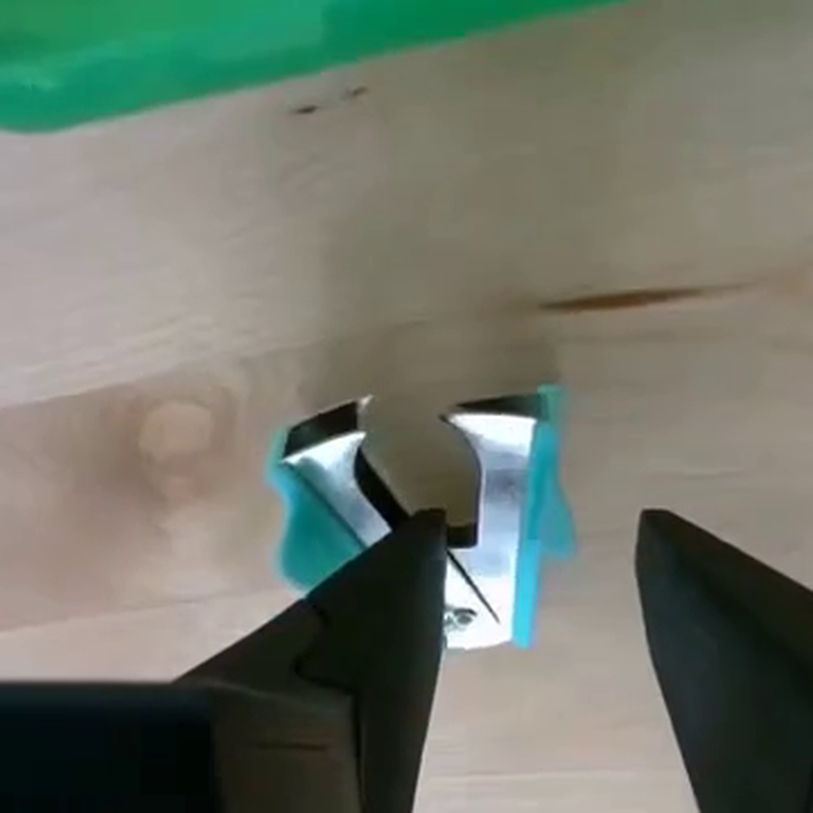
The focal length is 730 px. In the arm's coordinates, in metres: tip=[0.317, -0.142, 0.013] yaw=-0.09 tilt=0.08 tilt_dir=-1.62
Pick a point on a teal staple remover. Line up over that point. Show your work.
Teal staple remover: pixel (500, 509)
Where the gripper would land: (532, 493)
Error right in the picture ≈ -0.005 m
Error up in the picture ≈ -0.002 m
Picture right, in the arm's axes = (cos(yaw), sin(yaw)) = (cos(-0.09), sin(-0.09)) = (0.996, -0.090)
Picture up, in the arm's axes = (-sin(yaw), cos(yaw)) = (0.090, 0.996)
Move = error right × picture right + error up × picture up = -0.005 × (0.996, -0.090) + (-0.002) × (0.090, 0.996) = (-0.005, -0.002) m
New position = tip + move = (0.317, -0.142) + (-0.005, -0.002) = (0.312, -0.144) m
Distance to move = √((-0.005)² + (-0.002)²) = 0.005 m
Lined up before the move (within 0.02 m)? 0.005 < 0.02, so yes
